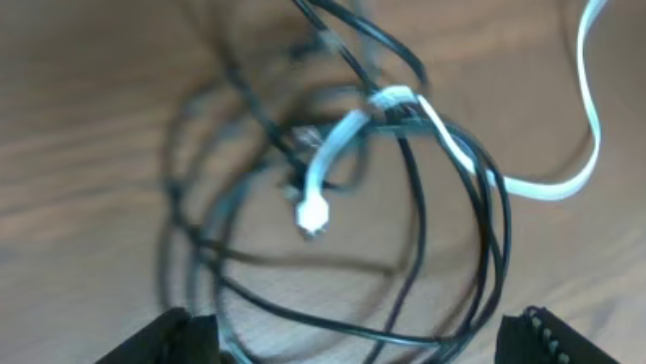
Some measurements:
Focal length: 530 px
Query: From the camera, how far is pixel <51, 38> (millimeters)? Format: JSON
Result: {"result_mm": 281}
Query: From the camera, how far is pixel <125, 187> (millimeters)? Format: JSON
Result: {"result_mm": 280}
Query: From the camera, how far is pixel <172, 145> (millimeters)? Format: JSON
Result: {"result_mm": 288}
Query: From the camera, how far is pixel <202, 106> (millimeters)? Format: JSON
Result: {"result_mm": 294}
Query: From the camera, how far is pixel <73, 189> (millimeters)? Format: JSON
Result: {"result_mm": 274}
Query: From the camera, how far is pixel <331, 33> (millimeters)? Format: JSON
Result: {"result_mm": 318}
